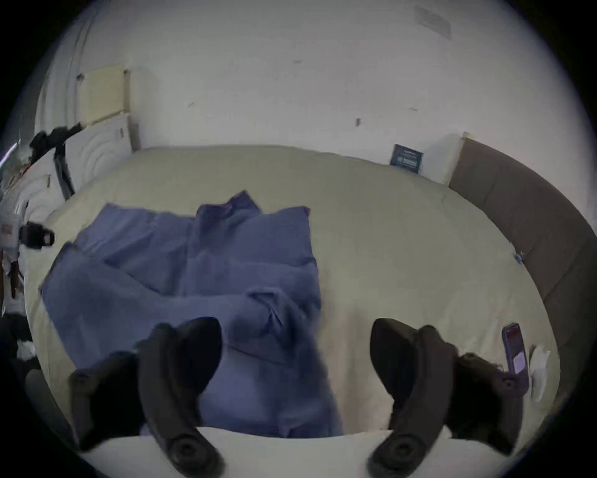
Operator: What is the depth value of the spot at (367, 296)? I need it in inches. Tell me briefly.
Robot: Its depth is about 8.0 inches.
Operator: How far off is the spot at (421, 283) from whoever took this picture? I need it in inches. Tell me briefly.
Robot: Close to 8.6 inches.
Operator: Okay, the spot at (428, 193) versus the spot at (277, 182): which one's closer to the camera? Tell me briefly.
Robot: Pretty sure it's the spot at (277, 182).
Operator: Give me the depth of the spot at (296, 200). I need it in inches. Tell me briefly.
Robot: The depth is 14.4 inches.
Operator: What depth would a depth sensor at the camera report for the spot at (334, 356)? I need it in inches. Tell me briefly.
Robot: Estimated at 5.8 inches.
